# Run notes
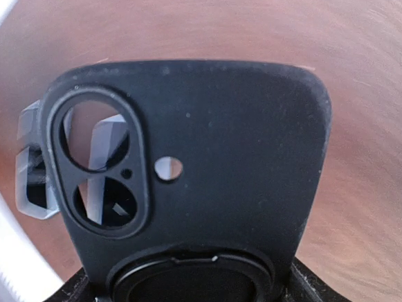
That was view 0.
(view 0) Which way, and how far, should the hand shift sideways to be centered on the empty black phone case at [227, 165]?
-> Right: 0.7cm.
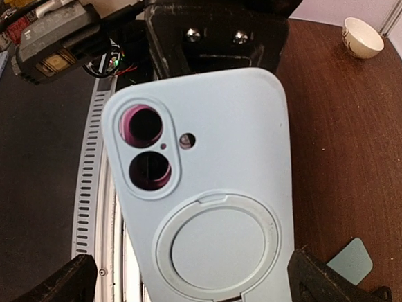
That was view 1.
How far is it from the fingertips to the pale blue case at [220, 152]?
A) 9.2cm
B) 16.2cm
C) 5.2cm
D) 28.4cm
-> C)
